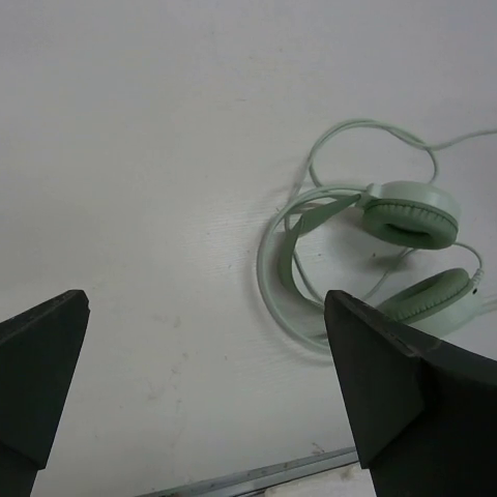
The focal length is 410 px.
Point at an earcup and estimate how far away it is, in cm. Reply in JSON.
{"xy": [405, 223], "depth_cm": 42.3}
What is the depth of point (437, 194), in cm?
41.0
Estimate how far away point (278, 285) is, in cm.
46.1
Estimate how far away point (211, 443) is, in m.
0.413
